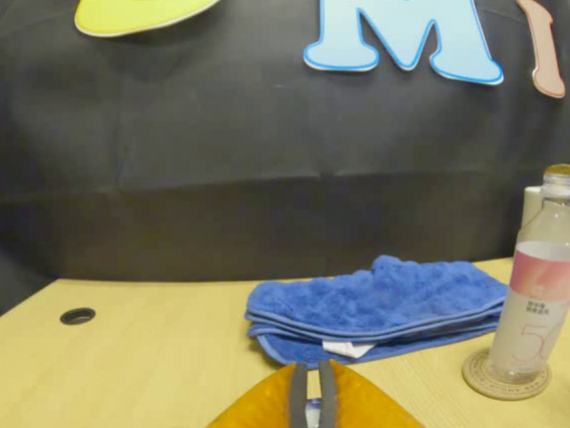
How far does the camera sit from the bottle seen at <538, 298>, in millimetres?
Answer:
188 mm
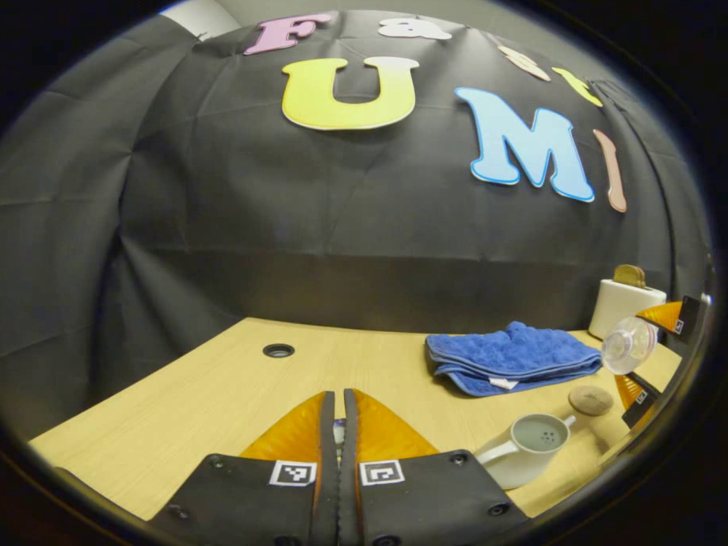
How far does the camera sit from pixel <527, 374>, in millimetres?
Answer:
304 mm
